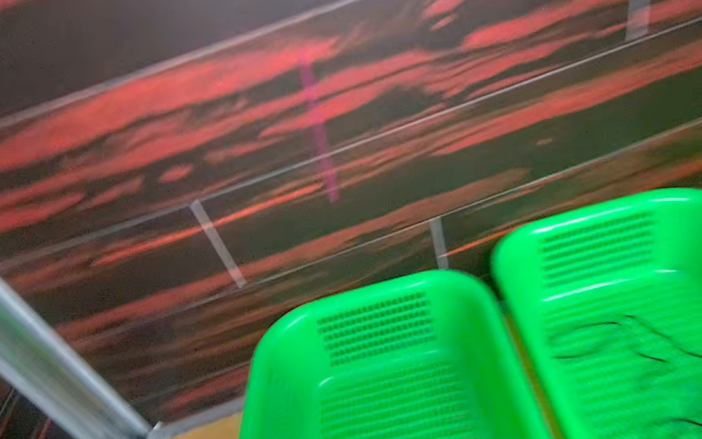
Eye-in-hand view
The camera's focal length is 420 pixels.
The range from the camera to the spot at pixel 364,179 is 431mm.
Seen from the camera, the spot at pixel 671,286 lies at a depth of 472mm.
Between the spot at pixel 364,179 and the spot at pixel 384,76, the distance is 97mm.
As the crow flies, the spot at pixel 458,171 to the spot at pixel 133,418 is 513mm.
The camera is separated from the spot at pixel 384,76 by 381mm.
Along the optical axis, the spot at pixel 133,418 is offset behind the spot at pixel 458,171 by 116mm.
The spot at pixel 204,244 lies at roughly 443mm from the camera.
